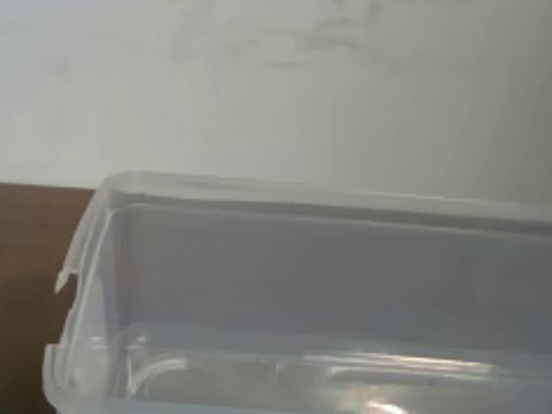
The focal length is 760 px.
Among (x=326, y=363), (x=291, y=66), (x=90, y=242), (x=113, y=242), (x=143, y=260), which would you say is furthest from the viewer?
(x=291, y=66)

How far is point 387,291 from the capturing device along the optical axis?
41.8cm

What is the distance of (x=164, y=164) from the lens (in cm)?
61.7

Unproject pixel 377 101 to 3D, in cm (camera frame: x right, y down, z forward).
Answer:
(7.8, -8.1, 61.5)

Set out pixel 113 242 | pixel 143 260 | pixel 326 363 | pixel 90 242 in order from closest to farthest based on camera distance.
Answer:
pixel 90 242 → pixel 113 242 → pixel 143 260 → pixel 326 363

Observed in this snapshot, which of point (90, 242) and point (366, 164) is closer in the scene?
point (90, 242)

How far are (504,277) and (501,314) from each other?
2.4 cm

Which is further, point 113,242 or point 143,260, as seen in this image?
point 143,260

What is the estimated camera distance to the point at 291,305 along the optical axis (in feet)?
1.363

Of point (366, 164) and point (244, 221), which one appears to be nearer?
point (244, 221)

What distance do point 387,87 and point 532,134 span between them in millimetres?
128

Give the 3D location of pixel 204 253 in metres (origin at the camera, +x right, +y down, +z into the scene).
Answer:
(-0.037, 0.025, 0.393)

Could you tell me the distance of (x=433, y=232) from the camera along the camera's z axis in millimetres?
407

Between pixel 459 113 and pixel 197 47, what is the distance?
21.4 cm

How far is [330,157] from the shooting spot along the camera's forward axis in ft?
2.065

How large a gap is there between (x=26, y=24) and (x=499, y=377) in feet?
1.336

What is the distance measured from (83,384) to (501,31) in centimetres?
46.6

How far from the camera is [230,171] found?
62.6cm

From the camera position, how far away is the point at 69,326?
249 millimetres

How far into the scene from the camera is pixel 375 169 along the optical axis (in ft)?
2.095

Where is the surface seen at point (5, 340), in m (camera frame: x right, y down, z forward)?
(-0.150, 0.074, 0.407)

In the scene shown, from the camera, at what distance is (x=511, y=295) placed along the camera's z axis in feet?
1.400

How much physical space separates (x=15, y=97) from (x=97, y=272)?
328 mm
